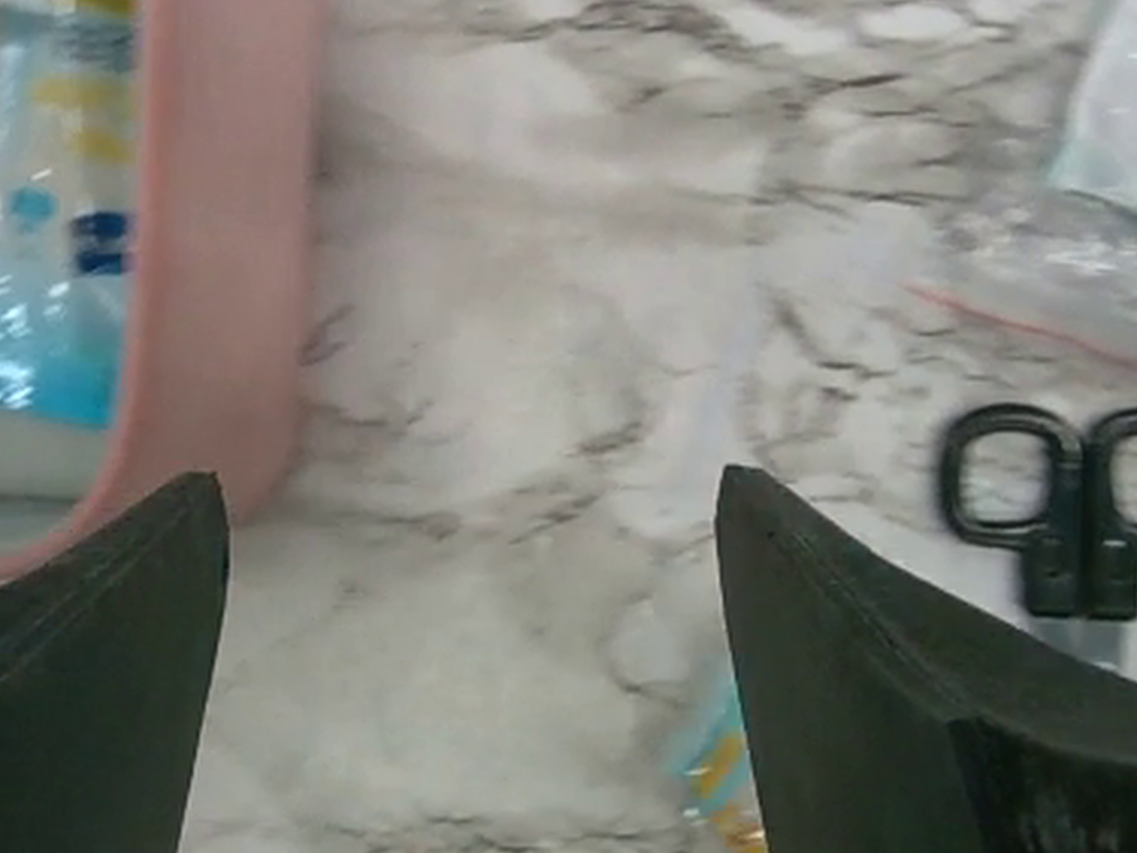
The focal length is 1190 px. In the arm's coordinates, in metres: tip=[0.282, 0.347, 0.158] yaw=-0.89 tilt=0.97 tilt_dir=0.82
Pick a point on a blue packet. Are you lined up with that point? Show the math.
Blue packet: at (34, 307)
Spot straight below the gripper: (608, 473)
Error right in the picture: about -0.143 m
Error up in the picture: about 0.043 m
Picture right, in the arm's axes = (cos(yaw), sin(yaw)) = (cos(-0.89), sin(-0.89)) = (0.629, -0.777)
Picture up, in the arm's axes = (-sin(yaw), cos(yaw)) = (0.777, 0.629)
Move = error right * picture right + error up * picture up = -0.143 * (0.629, -0.777) + 0.043 * (0.777, 0.629) = (-0.057, 0.138) m
Target = tip + move = (0.282, 0.347) + (-0.057, 0.138) = (0.225, 0.485) m
Length of the move = sqrt((-0.057)^2 + 0.138^2) = 0.149 m
Lined up (within 0.02 m)? 0.149 >= 0.02, so no
